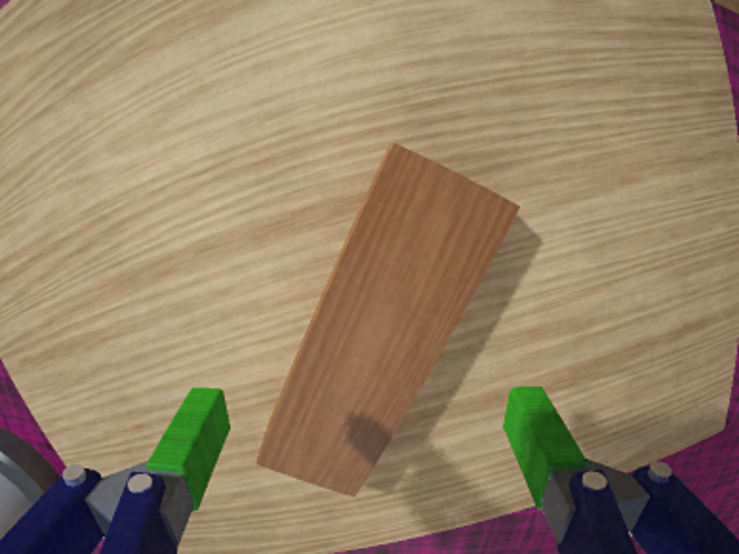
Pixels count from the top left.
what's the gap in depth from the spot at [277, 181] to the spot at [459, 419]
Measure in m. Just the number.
0.031
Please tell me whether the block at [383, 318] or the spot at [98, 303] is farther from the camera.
spot at [98, 303]
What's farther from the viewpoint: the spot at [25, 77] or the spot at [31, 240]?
spot at [31, 240]
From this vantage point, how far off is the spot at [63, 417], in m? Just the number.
0.184
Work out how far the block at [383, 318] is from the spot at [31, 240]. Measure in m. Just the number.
0.159
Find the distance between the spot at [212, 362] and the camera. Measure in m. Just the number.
0.174
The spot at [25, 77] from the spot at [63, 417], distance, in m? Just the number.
0.168
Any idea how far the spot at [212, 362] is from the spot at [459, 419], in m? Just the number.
0.110
